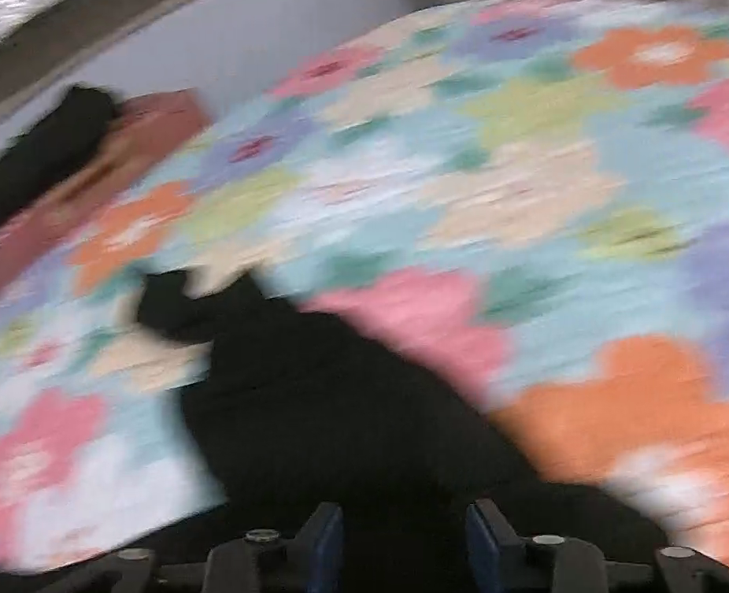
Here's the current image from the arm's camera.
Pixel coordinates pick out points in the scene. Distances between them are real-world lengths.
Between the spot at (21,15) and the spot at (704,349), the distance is 980 millimeters.
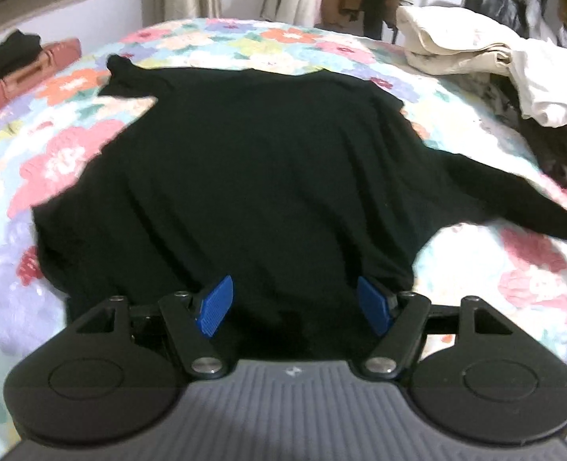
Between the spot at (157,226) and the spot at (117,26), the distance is 1339 millimeters.
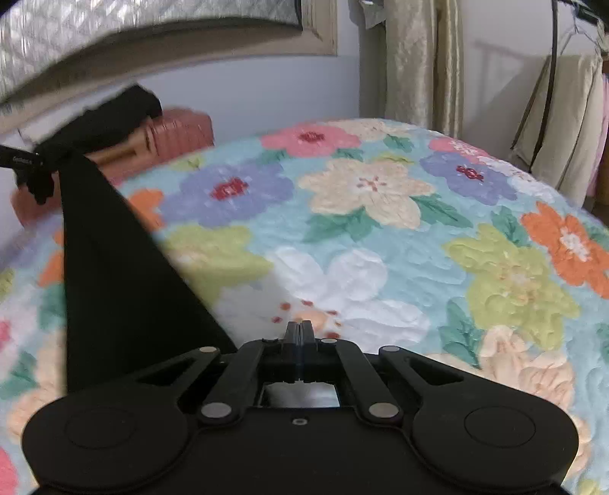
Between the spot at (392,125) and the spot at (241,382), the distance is 569 millimeters.
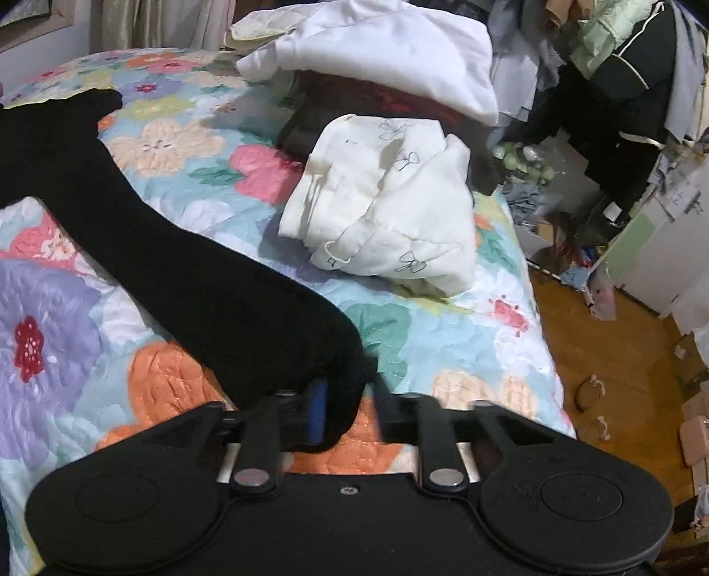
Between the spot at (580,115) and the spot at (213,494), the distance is 1285 millimeters.
